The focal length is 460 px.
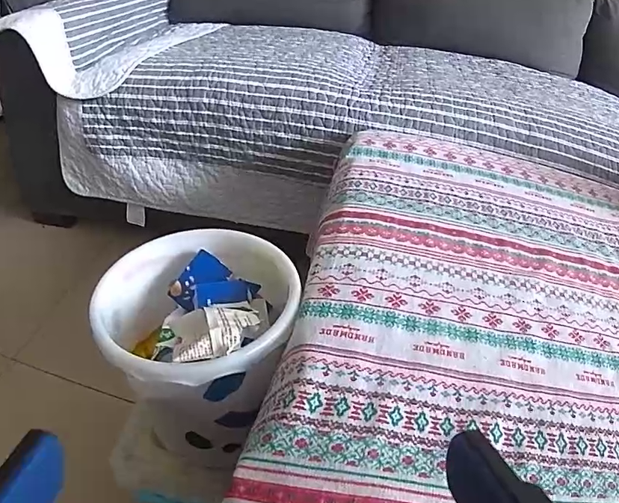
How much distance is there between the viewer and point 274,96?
0.701 metres

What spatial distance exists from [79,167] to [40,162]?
0.140 metres

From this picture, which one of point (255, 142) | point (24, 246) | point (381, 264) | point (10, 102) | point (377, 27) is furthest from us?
point (377, 27)

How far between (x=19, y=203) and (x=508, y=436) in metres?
1.266

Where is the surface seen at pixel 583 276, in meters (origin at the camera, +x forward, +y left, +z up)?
(0.424, -0.291, -0.018)

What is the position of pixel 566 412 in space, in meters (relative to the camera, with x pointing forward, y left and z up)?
(0.283, -0.191, -0.109)

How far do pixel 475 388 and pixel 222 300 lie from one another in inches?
9.18

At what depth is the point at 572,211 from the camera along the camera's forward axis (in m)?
0.536

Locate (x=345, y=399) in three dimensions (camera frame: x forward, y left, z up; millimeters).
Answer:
(284, -24, -94)

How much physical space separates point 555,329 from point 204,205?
0.637 meters

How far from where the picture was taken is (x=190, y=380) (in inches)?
12.50

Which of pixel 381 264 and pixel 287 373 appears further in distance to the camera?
pixel 381 264

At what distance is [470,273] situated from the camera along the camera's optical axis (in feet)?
1.349

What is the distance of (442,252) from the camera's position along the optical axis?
434 millimetres

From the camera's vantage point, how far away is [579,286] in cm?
40.9

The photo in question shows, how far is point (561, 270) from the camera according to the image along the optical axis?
1.403 feet

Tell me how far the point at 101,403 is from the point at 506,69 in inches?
41.44

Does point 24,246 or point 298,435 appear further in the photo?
point 24,246

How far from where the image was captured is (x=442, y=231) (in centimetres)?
46.2

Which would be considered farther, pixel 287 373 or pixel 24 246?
pixel 24 246

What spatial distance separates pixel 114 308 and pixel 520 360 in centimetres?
35.7

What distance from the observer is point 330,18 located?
3.475 feet

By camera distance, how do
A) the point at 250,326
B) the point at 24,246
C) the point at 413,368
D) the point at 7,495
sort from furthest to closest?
the point at 24,246, the point at 250,326, the point at 413,368, the point at 7,495
